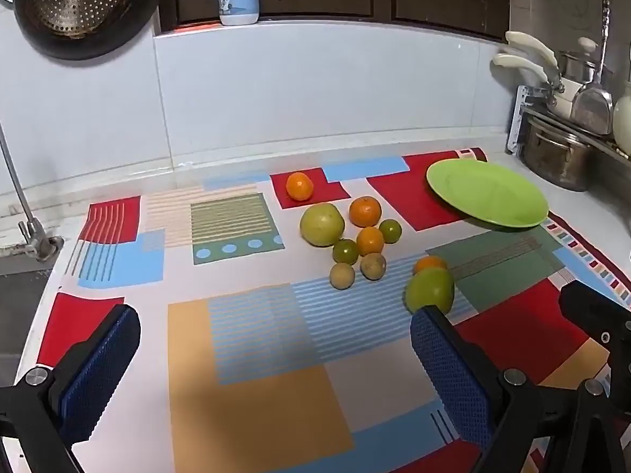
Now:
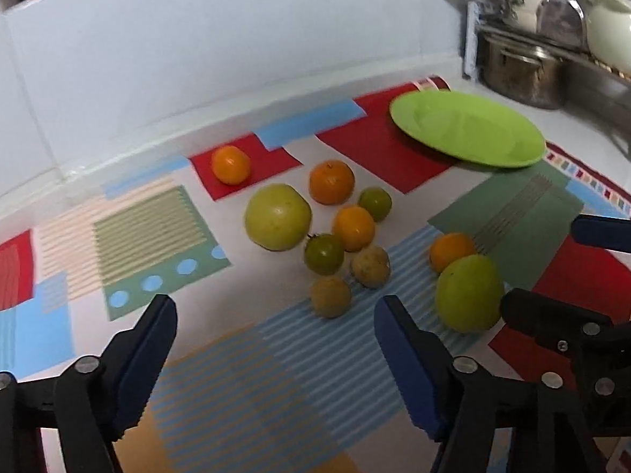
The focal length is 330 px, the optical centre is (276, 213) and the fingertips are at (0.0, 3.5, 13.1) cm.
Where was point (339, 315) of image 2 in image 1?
[344, 289]
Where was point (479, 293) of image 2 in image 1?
[432, 288]
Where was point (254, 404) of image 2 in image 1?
[276, 326]
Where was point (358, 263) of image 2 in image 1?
[365, 260]
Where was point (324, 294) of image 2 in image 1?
[338, 274]
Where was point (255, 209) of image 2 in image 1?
[308, 216]
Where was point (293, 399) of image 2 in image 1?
[300, 328]
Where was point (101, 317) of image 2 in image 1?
[188, 261]
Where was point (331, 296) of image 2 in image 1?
[341, 277]
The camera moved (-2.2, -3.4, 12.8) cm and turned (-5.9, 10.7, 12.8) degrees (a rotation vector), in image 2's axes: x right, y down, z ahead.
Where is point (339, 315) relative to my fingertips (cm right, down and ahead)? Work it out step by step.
In image 1: (344, 289)
Lens distortion: small
Corrected for the turn = (344, 289) rotated by (5.9, -10.7, -12.8) degrees = (292, 243)
Parallax in y = 243 - 315 = -72 px
Pixels from centre = 243 - 213 = 30 px
Depth = (focal length * move down - pixels from centre * move ahead) / parallax = (330 * (-3.4) - 30 * 12.8) / (-72) = (-1122 - 384) / (-72) = -1506 / (-72) = 20.9 cm
Right of the camera ≈ 4.2 cm
Down from the camera ≈ 6.7 cm
Offset = (right, down, depth) - fingertips = (4.2, 6.7, 20.9) - (0.0, 3.5, 13.1) = (4.2, 3.2, 7.8) cm
If I closed now, would that point be between the fingertips? no
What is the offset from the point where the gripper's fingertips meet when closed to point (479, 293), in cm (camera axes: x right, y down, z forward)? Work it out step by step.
In image 1: (432, 288)
Lens distortion: too large to triangulate
Estimated depth ≈ 15.7 cm
Right of the camera ≈ 11.5 cm
Down from the camera ≈ 4.5 cm
Offset = (right, down, depth) - fingertips = (11.5, 4.5, 15.7) - (0.0, 3.5, 13.1) = (11.5, 1.0, 2.6) cm
If I closed now, would that point be between the fingertips? no
